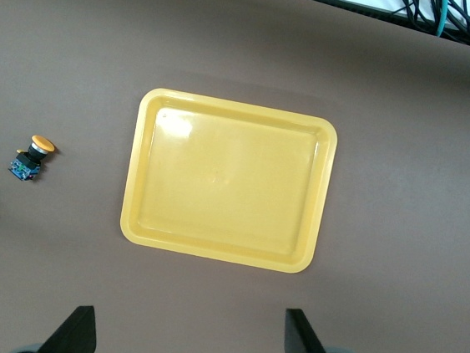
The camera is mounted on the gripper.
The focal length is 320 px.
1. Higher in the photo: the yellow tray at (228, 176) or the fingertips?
The yellow tray at (228, 176).
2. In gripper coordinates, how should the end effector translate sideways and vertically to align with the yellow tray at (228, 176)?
Right by 3.8 centimetres, then up by 4.8 centimetres.
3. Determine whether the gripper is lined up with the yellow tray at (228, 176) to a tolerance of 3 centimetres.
No.
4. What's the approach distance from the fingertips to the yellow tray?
41.4 centimetres.
